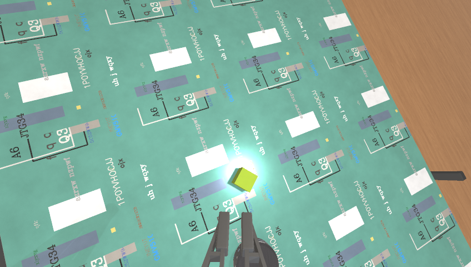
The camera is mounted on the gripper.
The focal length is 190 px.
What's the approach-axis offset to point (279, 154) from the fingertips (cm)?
About 27.3 cm.

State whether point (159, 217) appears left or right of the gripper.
Left, as far as I can tell.

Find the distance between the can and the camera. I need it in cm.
The depth is 35.7 cm.

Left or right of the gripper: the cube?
Right for the cube.

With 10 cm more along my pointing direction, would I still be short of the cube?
Yep.

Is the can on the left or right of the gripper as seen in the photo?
Hmm, right.

